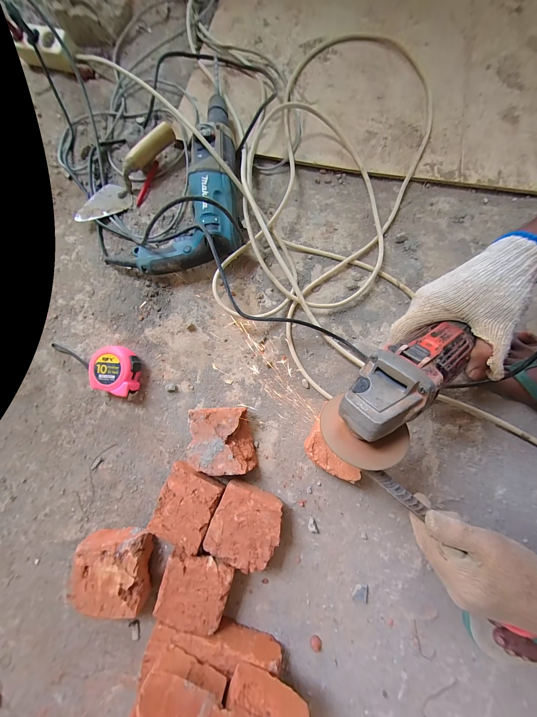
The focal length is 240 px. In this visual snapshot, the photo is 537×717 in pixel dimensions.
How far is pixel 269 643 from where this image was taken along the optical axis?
37.0 centimetres

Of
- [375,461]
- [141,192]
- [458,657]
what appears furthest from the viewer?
[141,192]

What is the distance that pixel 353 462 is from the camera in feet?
0.80

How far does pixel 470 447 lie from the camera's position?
0.40m

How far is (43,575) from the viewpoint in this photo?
1.361 feet

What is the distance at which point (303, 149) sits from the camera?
19.41 inches

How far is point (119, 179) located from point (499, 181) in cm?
76.1

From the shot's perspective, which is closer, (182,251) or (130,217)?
(182,251)

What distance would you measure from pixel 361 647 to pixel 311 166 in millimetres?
854

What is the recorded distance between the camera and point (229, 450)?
39.2 cm

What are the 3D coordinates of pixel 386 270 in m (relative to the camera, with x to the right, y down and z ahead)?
(0.231, -0.170, 0.466)

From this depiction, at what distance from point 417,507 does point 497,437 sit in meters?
0.26

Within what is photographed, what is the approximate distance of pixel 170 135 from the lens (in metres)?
0.47

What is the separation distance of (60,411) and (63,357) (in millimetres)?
104

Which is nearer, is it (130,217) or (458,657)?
(458,657)

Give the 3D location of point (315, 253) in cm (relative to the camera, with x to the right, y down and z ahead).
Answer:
(9.5, -21.0, 48.1)

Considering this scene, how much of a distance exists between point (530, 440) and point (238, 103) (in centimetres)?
83.7

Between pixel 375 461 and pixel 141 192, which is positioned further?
pixel 141 192

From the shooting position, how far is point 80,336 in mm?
482

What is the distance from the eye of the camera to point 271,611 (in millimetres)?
393

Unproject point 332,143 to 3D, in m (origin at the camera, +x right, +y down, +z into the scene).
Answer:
(0.131, -0.439, 0.488)

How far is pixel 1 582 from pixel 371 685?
24.35 inches

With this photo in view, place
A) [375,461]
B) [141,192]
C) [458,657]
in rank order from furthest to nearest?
[141,192]
[458,657]
[375,461]
